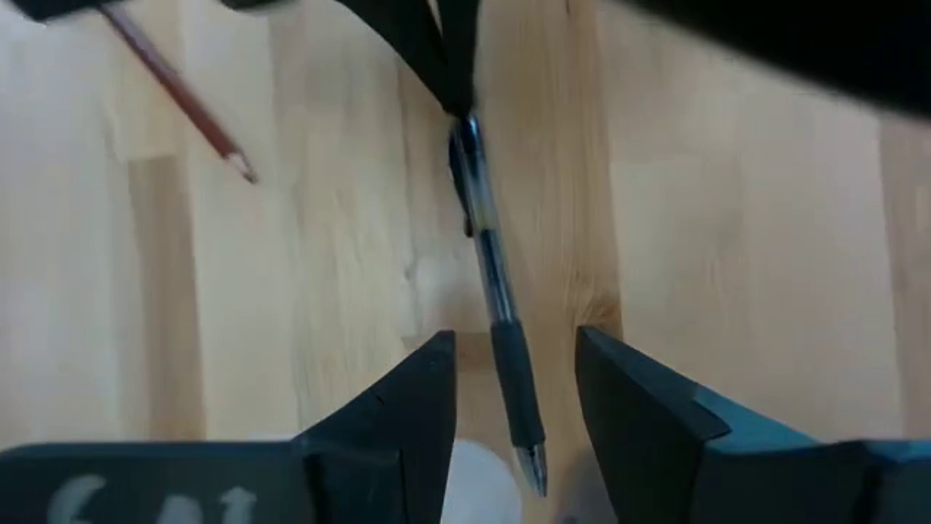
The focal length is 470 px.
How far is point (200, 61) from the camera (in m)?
0.20
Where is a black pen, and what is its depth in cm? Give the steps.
Position in the image: (467, 147)
Opposite edges: (458, 119), (541, 495)
Apparent span = sqrt((541 - 458)^2 + (495 - 119)^2) = 385 px
Real span: about 14.6 cm
Distance from the camera = focal length * real span / apparent span = 470 * 14.6 / 385 = 17.8 cm
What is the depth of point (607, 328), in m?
0.17
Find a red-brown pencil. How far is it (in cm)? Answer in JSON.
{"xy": [127, 29], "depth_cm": 20.9}
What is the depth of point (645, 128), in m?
0.17
